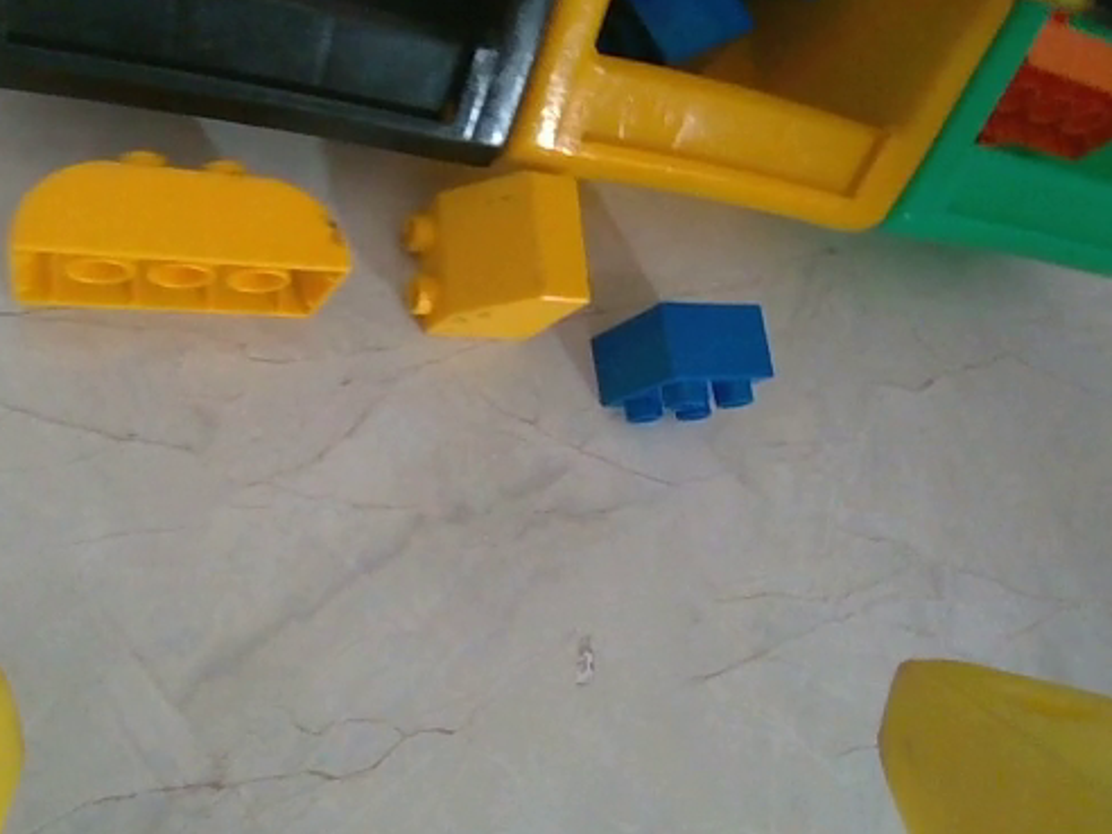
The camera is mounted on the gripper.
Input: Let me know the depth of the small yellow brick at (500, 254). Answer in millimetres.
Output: 202 millimetres
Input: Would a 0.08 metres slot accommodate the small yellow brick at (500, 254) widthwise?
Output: yes
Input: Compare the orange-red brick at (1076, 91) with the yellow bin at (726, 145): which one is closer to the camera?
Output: the yellow bin
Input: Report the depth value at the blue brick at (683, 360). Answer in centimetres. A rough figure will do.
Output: 21 centimetres
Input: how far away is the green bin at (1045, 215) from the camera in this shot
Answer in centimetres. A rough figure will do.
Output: 26 centimetres
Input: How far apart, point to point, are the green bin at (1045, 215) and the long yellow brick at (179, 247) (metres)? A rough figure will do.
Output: 0.25 metres
